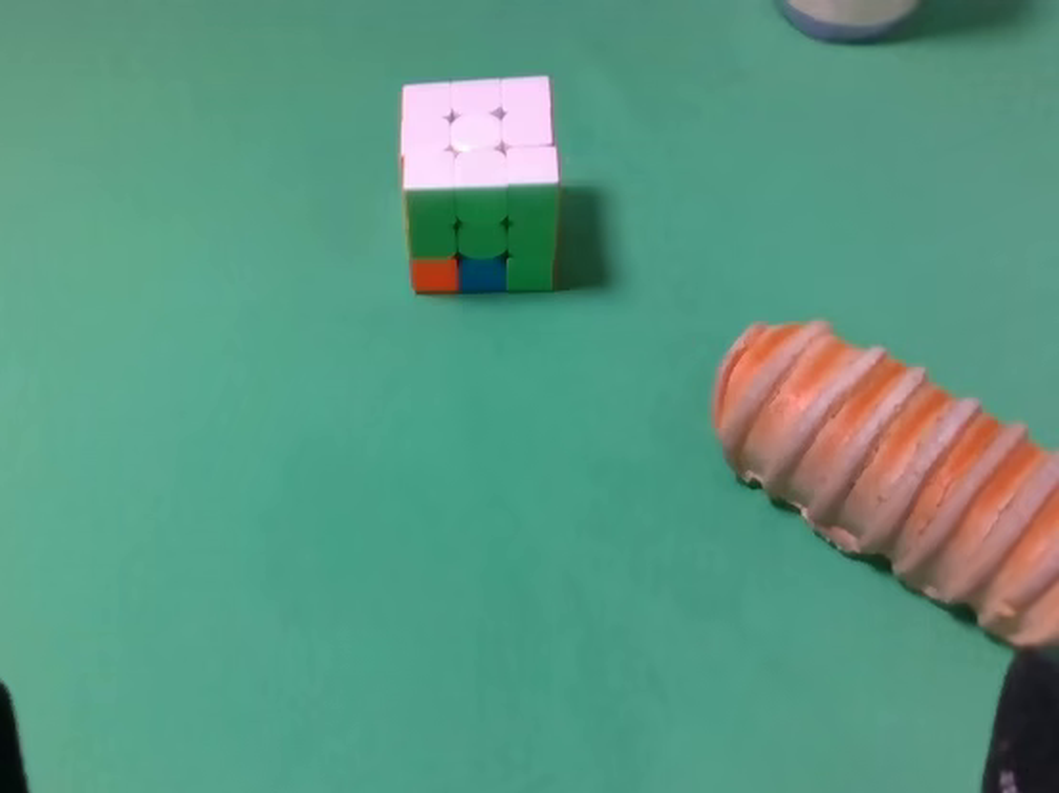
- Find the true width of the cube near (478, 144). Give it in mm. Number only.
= 54
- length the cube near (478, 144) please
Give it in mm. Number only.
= 77
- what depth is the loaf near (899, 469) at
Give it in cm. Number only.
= 35.7
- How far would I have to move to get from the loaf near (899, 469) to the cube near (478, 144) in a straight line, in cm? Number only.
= 18.1
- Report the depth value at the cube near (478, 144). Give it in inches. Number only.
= 16.3
